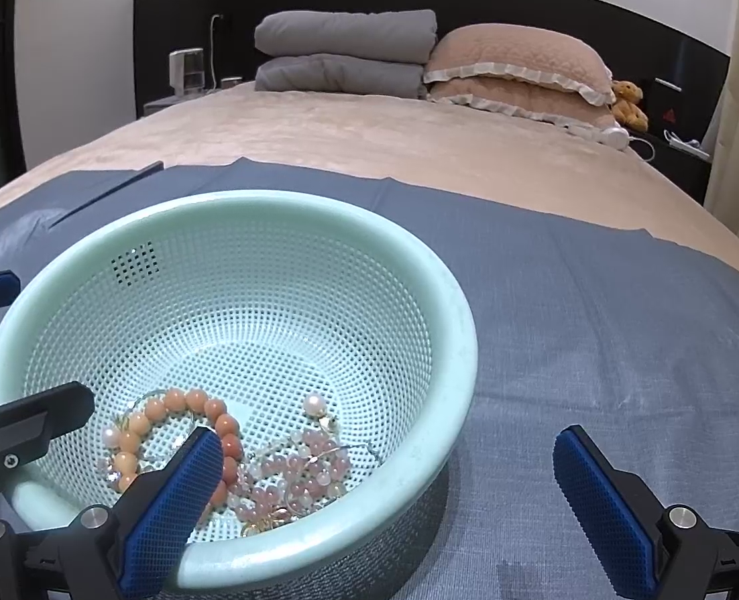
Quick one: depth of the surface at [159, 525]? In centimeters, please. Tell me briefly.
6.9 centimeters or so.

From the camera, how far is the surface at [393, 29]? In centimeters, please. Tell me briefly.
Roughly 116.0 centimeters from the viewpoint.

Estimate the distance from the camera to the surface at [463, 25]. In centimeters, please. Tell me briefly.
137.5 centimeters.

How far does the camera sit from the surface at [196, 304]? In centimeters, please. Tell me briefly.
Somewhere near 23.3 centimeters.

